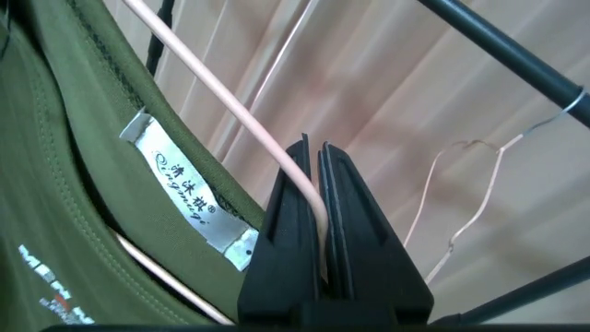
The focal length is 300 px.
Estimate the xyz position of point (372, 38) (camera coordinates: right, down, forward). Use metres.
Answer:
(0.161, -0.268, 0.615)

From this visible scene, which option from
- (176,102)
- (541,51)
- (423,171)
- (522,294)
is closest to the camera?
(522,294)

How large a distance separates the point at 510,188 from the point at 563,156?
104 millimetres

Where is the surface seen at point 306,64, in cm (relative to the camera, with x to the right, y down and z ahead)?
(2.9, -24.7, 70.9)

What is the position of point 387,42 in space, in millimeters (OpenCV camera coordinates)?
(189, -255, 606)

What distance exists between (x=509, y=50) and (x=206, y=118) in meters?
0.817

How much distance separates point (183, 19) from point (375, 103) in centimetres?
58.8

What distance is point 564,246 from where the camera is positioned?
1.985 feet

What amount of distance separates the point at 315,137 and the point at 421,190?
287 millimetres

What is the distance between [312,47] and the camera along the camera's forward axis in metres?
0.684

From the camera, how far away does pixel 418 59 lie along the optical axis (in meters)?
0.595

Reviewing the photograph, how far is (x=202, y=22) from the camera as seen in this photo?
81.5 centimetres

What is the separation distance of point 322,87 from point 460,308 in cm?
67.0

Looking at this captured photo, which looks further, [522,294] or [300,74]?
[300,74]

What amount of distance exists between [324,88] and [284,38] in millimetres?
154

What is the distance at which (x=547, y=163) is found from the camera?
561 mm

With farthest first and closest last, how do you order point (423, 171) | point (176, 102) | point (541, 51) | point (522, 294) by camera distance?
point (176, 102), point (423, 171), point (541, 51), point (522, 294)

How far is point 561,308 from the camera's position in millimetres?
656

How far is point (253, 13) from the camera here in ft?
2.343

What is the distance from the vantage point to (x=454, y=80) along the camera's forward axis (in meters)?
0.584

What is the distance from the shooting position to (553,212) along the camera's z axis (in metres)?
0.588
